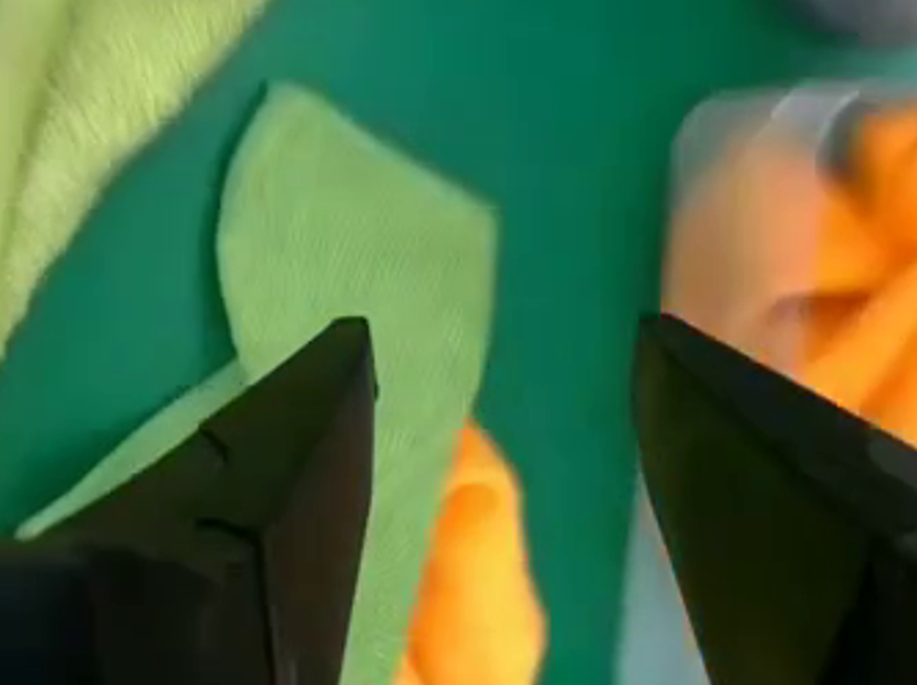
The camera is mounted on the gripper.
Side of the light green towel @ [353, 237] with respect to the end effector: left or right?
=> Left, judging by the image.
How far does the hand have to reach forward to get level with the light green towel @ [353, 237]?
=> About 13.2 cm, forward only.
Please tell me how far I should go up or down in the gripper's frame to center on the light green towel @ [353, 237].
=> It's 3.6 cm down.
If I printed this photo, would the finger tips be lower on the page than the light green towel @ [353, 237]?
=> Yes.
